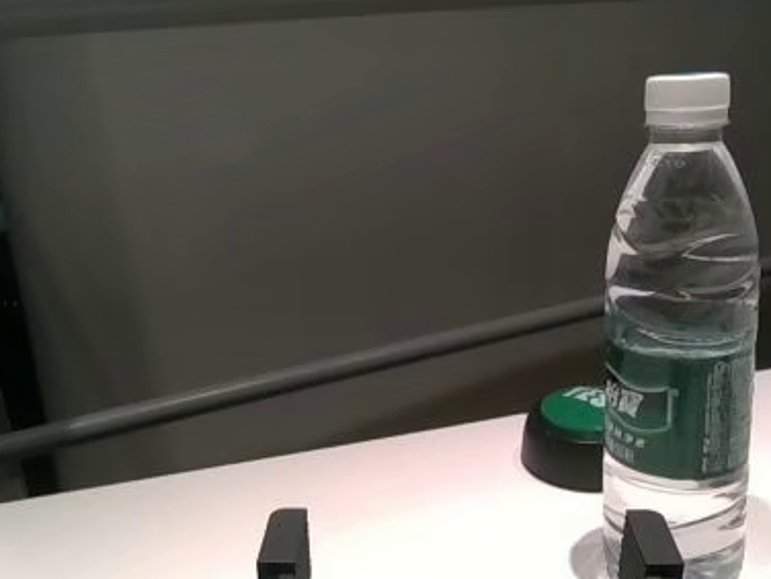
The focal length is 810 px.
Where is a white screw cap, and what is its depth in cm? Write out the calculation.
Location: (679, 99)
Edge pixels: (644, 99), (728, 99)
Size in pixels = 728 - 644 = 84 px
True size ≈ 3.1 cm
Distance = focal length × true size / size in pixels = 810 × 3.1 / 84 = 29.9 cm
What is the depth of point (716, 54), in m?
1.122
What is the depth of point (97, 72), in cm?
80.9
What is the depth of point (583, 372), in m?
1.174
